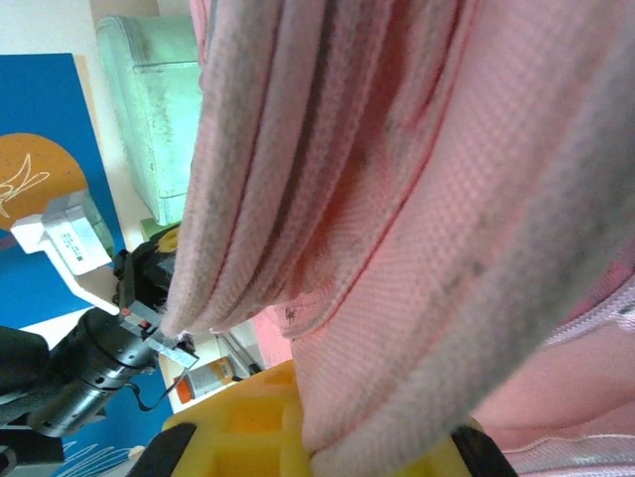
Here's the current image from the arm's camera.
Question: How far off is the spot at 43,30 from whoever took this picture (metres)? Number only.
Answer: 0.568

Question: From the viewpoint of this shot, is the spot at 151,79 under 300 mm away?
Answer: No.

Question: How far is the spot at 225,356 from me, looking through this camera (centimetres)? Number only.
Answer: 78.6

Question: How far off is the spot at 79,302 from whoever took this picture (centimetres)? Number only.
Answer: 68.4

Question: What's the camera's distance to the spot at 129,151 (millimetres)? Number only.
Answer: 594

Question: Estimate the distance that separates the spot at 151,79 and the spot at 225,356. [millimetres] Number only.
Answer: 544

